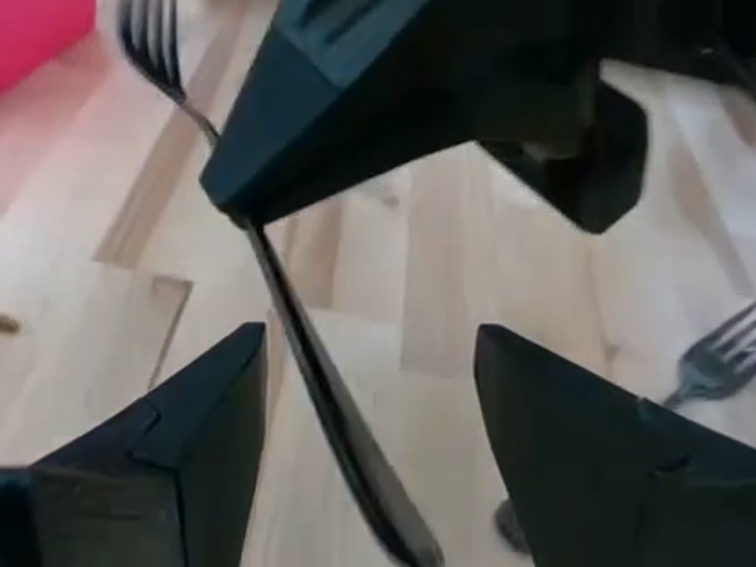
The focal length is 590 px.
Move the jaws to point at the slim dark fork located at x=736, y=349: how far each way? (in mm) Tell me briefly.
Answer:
172 mm right and 75 mm down, roughly.
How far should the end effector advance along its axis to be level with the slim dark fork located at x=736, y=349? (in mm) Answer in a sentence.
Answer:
It's 129 mm.
